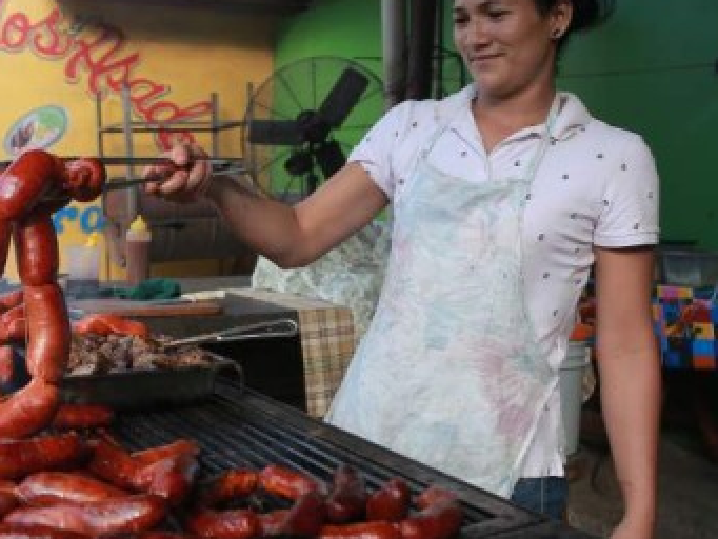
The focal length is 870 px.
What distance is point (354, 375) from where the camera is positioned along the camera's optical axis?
275cm

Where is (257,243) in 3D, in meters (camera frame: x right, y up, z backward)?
(-0.32, 0.08, -2.73)

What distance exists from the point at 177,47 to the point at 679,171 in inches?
266

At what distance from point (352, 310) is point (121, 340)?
7.05ft

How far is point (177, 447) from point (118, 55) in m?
9.39

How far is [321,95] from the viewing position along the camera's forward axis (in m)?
9.27

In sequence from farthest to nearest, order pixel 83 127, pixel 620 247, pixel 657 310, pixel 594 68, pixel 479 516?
pixel 83 127
pixel 594 68
pixel 657 310
pixel 620 247
pixel 479 516

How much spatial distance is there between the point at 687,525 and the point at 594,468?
2.52ft

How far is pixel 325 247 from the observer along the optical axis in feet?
9.38

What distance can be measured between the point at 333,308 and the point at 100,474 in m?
2.60

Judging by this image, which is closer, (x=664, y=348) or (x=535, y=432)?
(x=535, y=432)

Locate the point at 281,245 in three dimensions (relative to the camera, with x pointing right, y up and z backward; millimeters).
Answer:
(-248, 77, -2741)

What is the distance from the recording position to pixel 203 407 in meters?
2.73

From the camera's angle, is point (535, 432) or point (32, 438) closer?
point (32, 438)

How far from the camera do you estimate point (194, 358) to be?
9.46 ft

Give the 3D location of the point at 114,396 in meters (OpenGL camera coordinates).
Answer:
(-0.73, -0.38, -2.58)

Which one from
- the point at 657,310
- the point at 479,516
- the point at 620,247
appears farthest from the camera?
the point at 657,310

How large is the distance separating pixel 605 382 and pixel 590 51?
5134mm

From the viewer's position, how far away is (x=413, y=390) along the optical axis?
253cm

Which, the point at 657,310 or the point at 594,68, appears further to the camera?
the point at 594,68

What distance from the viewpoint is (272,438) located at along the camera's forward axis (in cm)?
237

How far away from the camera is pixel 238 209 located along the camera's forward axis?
8.66 feet

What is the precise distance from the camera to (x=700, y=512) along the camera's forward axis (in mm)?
5642
